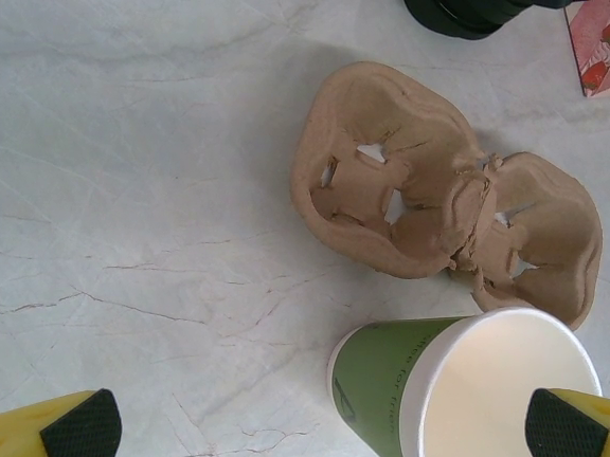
If a rail moved the gripper sideways until it reached the brown moulded-pulp two-cup carrier, would it carry the gripper right or left in the camera image?
Right
Would a student be correct in claiming the camera is closer to the brown moulded-pulp two-cup carrier than to the cup?
No
If depth is the z coordinate along the optical axis, pointing away from the lens, is the depth of the brown moulded-pulp two-cup carrier higher than that of the cup?
Yes
In a top-bottom mirrored copy of this photo, which side shows the cup, right or left?
Right
If this photo were rotated 180 degrees, which would then sit nearer the top edge, the cup or the brown moulded-pulp two-cup carrier?
The cup
